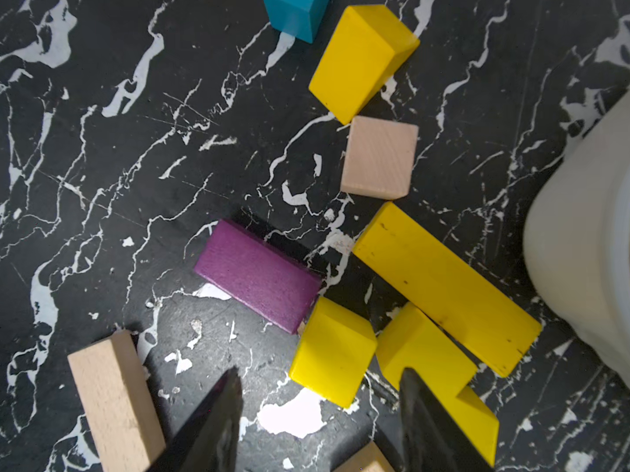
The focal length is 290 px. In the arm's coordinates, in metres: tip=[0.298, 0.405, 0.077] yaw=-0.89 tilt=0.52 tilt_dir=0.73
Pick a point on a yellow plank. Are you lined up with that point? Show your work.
Yellow plank: at (338, 343)
Where the gripper would land: (325, 347)
Error right in the picture ≈ 0.005 m
Error up in the picture ≈ 0.002 m
Picture right, in the arm's axes = (cos(yaw), sin(yaw)) = (cos(-0.89), sin(-0.89)) = (0.629, -0.777)
Picture up, in the arm's axes = (-sin(yaw), cos(yaw)) = (0.777, 0.629)
Move = error right × picture right + error up × picture up = 0.005 × (0.629, -0.777) + 0.002 × (0.777, 0.629) = (0.005, -0.003) m
Target = tip + move = (0.298, 0.405) + (0.005, -0.003) = (0.303, 0.402) m
Distance to move = √(0.005² + (-0.003)²) = 0.006 m
Lined up (within 0.02 m)? 0.006 < 0.02, so yes
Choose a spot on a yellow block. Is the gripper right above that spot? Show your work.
Yellow block: at (373, 42)
Where the gripper would land: (325, 347)
Error right in the picture ≈ 0.020 m
Error up in the picture ≈ 0.124 m
Picture right, in the arm's axes = (cos(yaw), sin(yaw)) = (cos(-0.89), sin(-0.89)) = (0.629, -0.777)
Picture up, in the arm's axes = (-sin(yaw), cos(yaw)) = (0.777, 0.629)
Move = error right × picture right + error up × picture up = 0.020 × (0.629, -0.777) + 0.124 × (0.777, 0.629) = (0.109, 0.062) m
Target = tip + move = (0.298, 0.405) + (0.109, 0.062) = (0.407, 0.467) m
Distance to move = √(0.109² + 0.062²) = 0.125 m
Lined up (within 0.02 m)? 0.125 ≥ 0.02, so no
